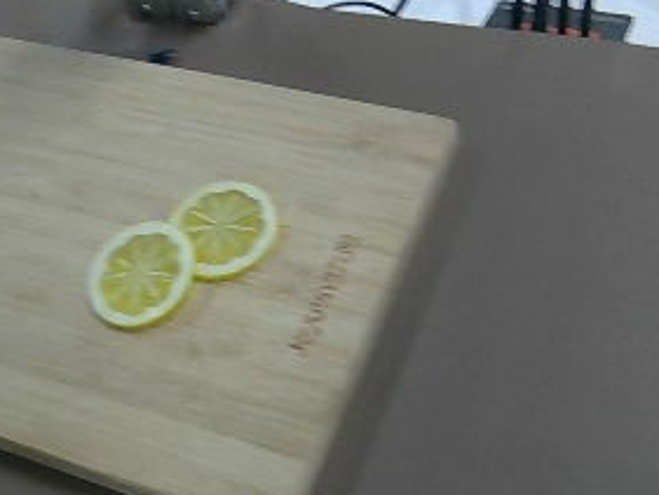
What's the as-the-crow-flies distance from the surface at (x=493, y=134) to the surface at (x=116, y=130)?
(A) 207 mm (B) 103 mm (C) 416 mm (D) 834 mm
(A)

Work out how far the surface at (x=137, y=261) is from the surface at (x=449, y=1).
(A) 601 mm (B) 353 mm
(B)

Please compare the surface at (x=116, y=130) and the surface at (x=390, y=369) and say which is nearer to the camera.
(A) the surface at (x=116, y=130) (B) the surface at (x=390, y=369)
(B)

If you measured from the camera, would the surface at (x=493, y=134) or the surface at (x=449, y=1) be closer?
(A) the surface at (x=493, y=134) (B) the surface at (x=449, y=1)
(A)

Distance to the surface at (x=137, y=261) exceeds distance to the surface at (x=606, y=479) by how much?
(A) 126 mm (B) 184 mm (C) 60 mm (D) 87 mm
(D)

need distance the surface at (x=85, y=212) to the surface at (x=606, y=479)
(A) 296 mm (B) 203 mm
(A)

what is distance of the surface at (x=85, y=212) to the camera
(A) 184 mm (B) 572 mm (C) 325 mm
(B)

